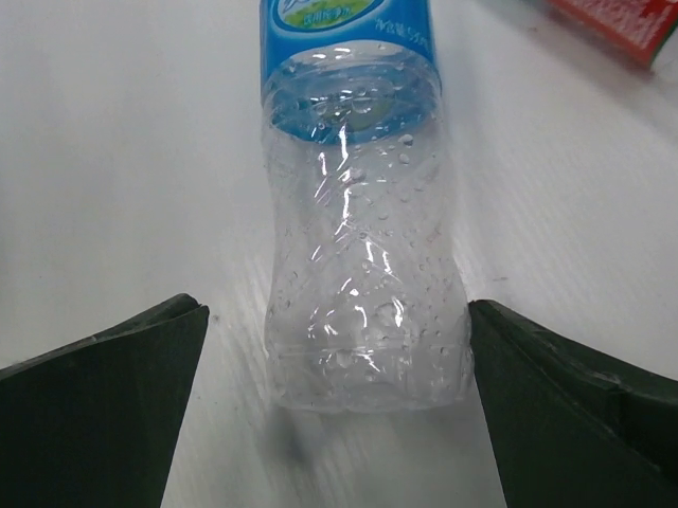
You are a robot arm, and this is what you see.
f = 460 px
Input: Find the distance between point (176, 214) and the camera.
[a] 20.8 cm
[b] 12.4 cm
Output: a
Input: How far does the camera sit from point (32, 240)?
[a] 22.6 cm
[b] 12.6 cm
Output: a
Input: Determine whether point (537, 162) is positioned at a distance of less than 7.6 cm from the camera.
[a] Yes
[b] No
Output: b
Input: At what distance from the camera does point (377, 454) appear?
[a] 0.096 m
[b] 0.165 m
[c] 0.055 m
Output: b
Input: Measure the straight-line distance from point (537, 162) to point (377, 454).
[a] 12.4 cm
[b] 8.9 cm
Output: a
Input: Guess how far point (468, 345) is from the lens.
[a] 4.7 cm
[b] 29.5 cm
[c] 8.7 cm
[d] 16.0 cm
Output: d
